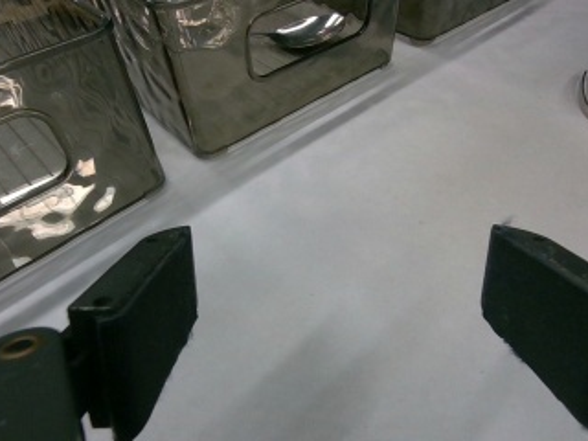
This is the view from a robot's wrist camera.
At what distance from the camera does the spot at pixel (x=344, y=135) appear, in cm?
~21.7 cm.
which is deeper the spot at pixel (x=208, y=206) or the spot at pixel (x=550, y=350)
The spot at pixel (x=208, y=206).
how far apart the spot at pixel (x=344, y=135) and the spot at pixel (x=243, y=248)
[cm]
~9.0 cm.
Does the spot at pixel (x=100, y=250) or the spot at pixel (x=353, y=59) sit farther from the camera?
The spot at pixel (x=353, y=59).
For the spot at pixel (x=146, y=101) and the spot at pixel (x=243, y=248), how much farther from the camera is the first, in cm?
~5.4 cm.
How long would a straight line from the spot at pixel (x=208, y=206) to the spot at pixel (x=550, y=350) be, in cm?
~14.8 cm.
